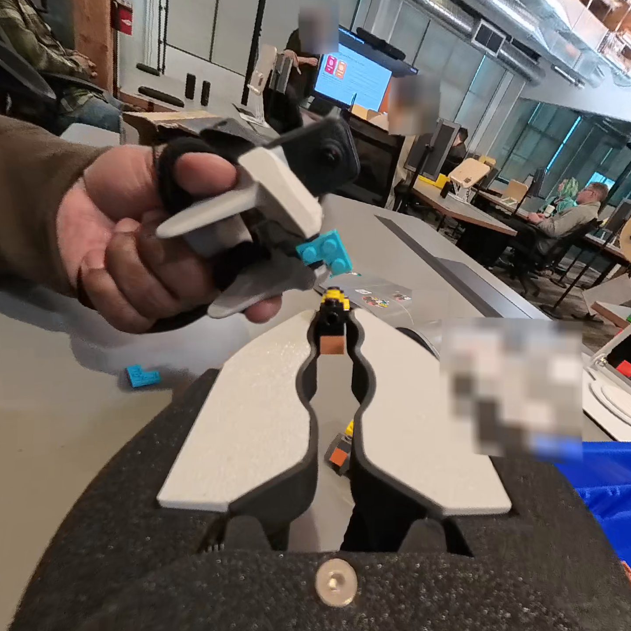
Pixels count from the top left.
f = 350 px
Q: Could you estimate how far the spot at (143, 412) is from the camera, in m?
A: About 0.206 m.
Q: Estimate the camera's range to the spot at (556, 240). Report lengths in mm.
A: About 3405 mm.
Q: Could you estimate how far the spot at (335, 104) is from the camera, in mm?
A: About 4677 mm.
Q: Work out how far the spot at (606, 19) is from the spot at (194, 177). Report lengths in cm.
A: About 683.1 cm.
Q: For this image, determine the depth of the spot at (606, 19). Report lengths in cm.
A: About 450.1 cm.
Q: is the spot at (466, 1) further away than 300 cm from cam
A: Yes.
